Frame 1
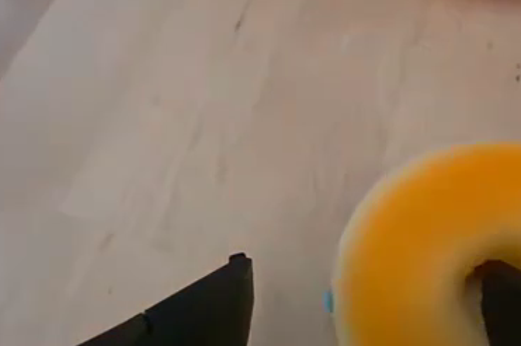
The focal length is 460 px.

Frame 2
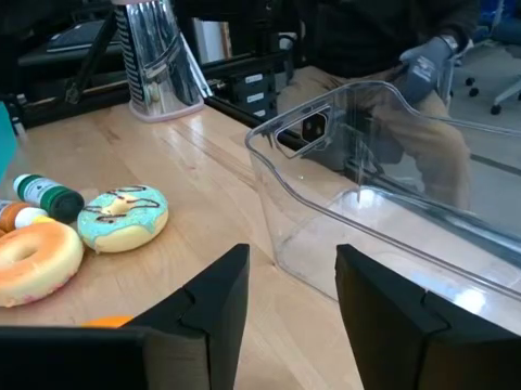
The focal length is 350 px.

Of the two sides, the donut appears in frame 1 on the right.
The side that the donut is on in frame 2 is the left.
